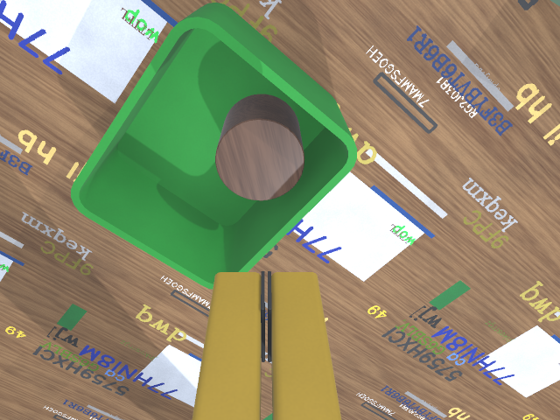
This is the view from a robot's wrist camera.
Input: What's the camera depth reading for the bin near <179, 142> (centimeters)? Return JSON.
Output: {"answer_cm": 22.2}
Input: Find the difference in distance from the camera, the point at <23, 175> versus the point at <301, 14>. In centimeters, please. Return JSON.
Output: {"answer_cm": 3.9}
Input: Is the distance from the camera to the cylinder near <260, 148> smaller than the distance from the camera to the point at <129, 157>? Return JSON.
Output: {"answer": true}
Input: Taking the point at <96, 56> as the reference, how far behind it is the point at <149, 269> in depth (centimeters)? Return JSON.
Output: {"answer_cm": 6.9}
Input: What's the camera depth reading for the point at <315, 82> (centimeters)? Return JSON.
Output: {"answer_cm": 20.7}
